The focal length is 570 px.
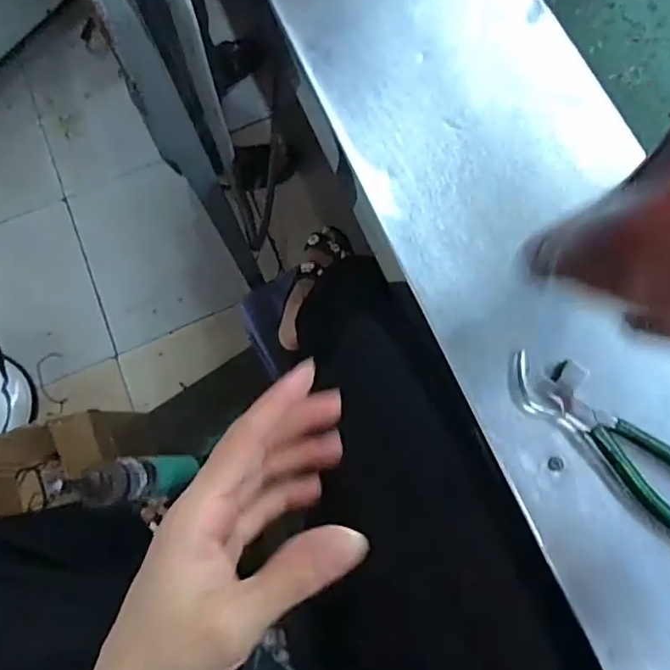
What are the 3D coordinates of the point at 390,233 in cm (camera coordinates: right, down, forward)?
(4.6, -8.5, 45.9)

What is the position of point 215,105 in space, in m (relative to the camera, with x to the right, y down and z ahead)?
(-0.105, -0.205, 0.487)

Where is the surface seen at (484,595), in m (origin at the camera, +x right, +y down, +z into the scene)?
(0.101, 0.173, 0.402)

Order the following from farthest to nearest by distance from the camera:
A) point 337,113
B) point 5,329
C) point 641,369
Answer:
point 5,329, point 337,113, point 641,369

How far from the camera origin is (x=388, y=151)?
47.4 cm

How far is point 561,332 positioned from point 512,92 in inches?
8.48

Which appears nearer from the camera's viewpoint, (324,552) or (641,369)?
(324,552)

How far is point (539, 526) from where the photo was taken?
0.416 metres

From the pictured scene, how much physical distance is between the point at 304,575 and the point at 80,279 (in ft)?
3.882

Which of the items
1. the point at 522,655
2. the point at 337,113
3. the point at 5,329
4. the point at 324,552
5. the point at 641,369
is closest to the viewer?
the point at 324,552

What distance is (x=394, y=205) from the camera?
46.5 cm

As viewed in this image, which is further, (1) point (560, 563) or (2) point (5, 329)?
(2) point (5, 329)

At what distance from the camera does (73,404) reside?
48.59 inches

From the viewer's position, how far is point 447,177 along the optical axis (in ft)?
1.543

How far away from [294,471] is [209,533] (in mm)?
75

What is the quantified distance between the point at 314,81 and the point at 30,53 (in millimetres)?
1232

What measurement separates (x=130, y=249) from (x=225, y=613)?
1.177 m

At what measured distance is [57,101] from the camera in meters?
1.380

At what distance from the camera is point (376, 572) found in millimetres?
436

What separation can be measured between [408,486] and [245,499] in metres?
0.174

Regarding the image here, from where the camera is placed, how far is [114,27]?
0.356 m

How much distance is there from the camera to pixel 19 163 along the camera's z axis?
1.396 m
